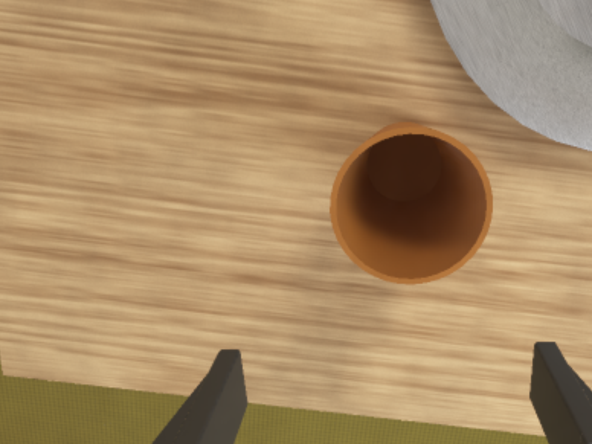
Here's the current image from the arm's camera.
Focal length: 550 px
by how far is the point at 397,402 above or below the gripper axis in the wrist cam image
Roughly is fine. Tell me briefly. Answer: Should be 7 in down.
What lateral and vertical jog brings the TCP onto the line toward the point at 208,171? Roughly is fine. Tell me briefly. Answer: Jog 5 in to the left and 0 in up.
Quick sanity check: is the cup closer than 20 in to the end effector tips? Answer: Yes.
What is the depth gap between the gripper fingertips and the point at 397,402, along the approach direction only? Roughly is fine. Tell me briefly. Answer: Around 9 in to go.
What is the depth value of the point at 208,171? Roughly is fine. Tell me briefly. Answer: I'd estimate 14 in.
